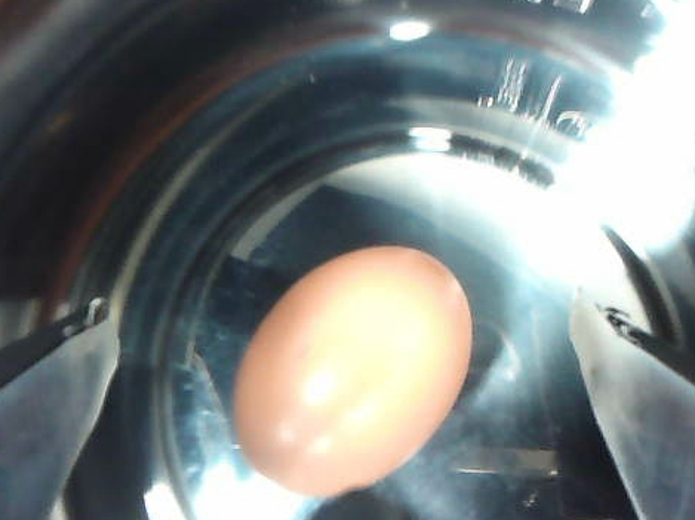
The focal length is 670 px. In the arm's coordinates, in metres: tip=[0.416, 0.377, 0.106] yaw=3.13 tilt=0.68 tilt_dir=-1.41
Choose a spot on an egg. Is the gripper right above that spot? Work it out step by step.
Egg: at (353, 371)
Going straight down, the gripper lands at: (349, 319)
Offset right in the image ≈ 0.001 m
Offset up in the image ≈ -0.010 m
Image right, in the arm's axes = (cos(yaw), sin(yaw)) = (cos(3.13), sin(3.13)) = (-1.000, 0.012)
Image up, in the arm's axes = (-sin(yaw), cos(yaw)) = (-0.012, -1.000)
Move = offset right × image right + offset up × image up = 0.001 × (-1.000, 0.012) + (-0.010) × (-0.012, -1.000) = (-0.001, 0.010) m
New position = tip + move = (0.416, 0.377) + (-0.001, 0.010) = (0.415, 0.387) m
Length of the move = √((-0.001)² + 0.010²) = 0.010 m
Lined up (within 0.02 m)? 0.010 < 0.02, so yes
